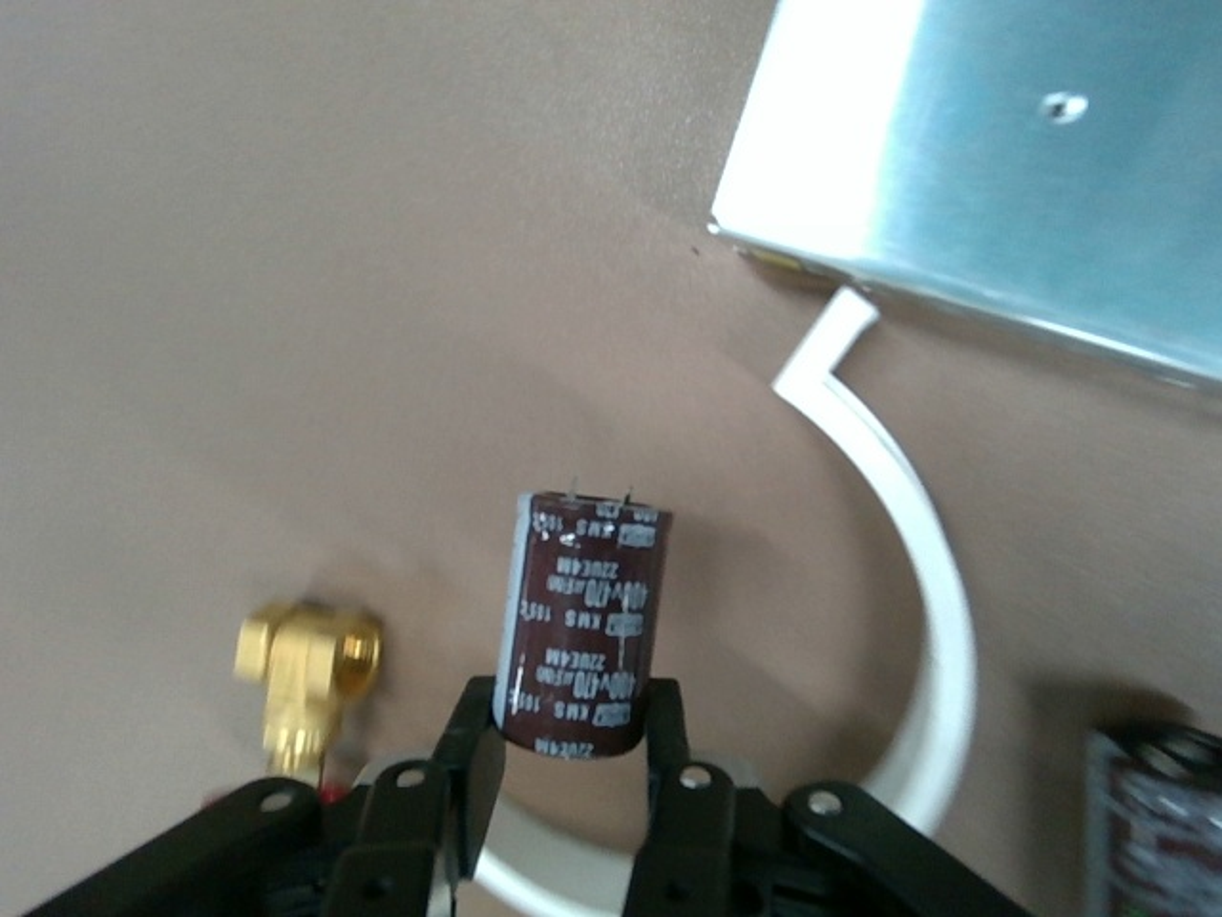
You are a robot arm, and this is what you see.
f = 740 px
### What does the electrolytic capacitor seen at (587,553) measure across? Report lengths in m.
Approximately 0.029 m

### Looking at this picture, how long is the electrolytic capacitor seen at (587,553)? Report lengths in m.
Approximately 0.047 m

